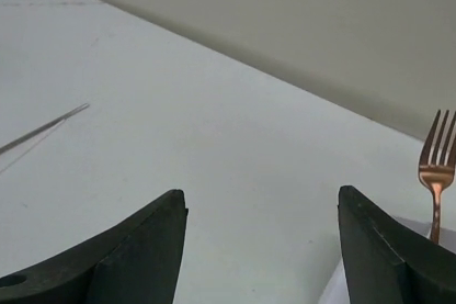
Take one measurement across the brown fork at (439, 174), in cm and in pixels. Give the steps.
Actual size: about 2.4 cm
Endpoints: (419, 171), (452, 177)
Size in the image = sqrt((452 - 419)^2 + (177 - 171)^2) = 34 px
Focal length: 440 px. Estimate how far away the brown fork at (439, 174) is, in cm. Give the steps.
Depth = focal length * actual size / size in the image = 440 * 2.4 / 34 = 31.1 cm
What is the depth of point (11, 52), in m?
0.54
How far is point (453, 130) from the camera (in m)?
0.33
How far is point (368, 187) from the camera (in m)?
0.44
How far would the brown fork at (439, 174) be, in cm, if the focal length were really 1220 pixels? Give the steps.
Depth = focal length * actual size / size in the image = 1220 * 2.4 / 34 = 86.1 cm
